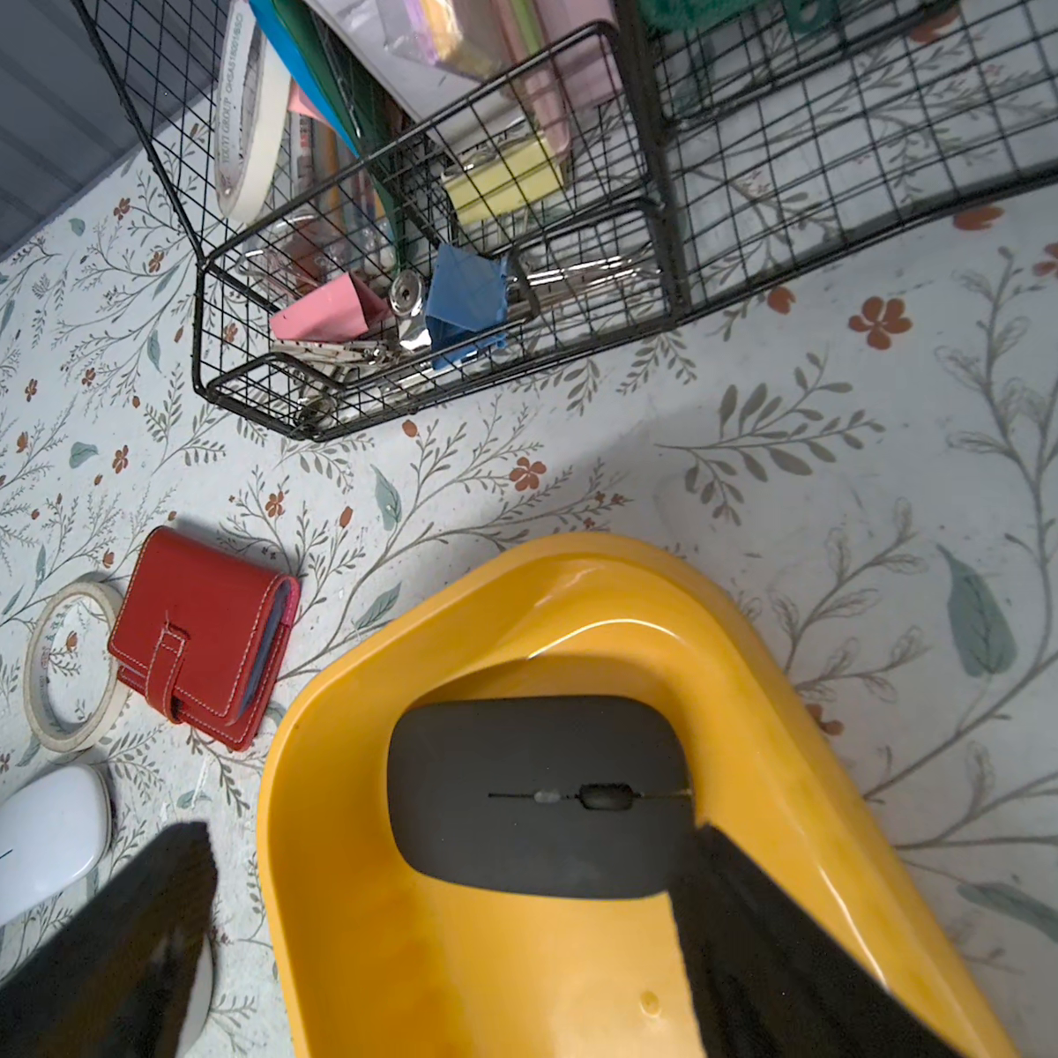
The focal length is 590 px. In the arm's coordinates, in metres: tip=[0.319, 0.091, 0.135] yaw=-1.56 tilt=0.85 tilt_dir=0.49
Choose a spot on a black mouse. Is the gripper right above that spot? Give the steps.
Black mouse: at (532, 797)
Spot straight below the gripper: (608, 774)
Gap right in the picture ~ -0.024 m
Gap up in the picture ~ -0.008 m
Picture right, in the arm's axes = (cos(yaw), sin(yaw)) = (cos(-1.56), sin(-1.56)) = (0.011, -1.000)
Picture up, in the arm's axes = (-sin(yaw), cos(yaw)) = (1.000, 0.011)
Move = gap right * picture right + gap up * picture up = -0.024 * (0.011, -1.000) + (-0.008) * (1.000, 0.011) = (-0.008, 0.024) m
Target = tip + move = (0.319, 0.091) + (-0.008, 0.024) = (0.311, 0.115) m
Distance to move = sqrt((-0.008)**2 + 0.024**2) = 0.025 m
Lined up (within 0.02 m)? 0.025 >= 0.02, so no
